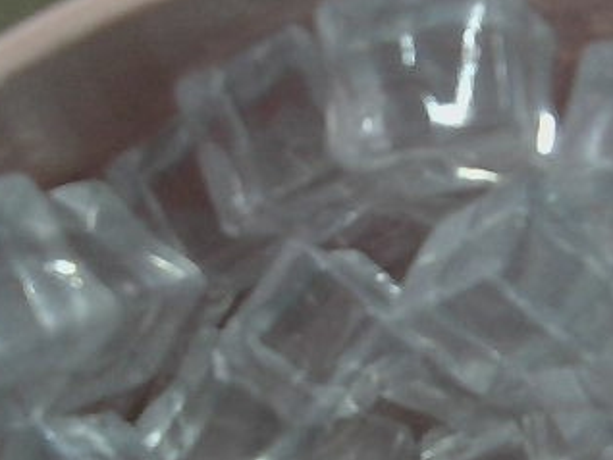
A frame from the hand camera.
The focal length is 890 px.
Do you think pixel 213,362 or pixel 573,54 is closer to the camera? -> pixel 573,54
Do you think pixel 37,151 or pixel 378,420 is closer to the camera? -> pixel 37,151
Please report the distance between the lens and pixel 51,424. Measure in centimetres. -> about 12.0 centimeters
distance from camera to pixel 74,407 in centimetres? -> about 12.1 centimeters
